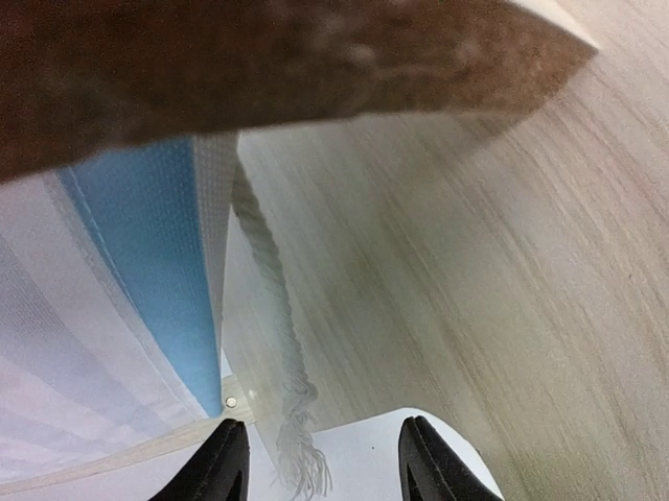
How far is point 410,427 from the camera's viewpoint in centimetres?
8.8

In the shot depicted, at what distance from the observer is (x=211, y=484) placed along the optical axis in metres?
0.07

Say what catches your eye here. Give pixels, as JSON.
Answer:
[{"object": "blue-and-white mattress", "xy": [145, 262]}, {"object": "frayed cord", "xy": [274, 303]}]

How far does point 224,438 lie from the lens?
0.260 ft

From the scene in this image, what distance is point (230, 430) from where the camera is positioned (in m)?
0.09
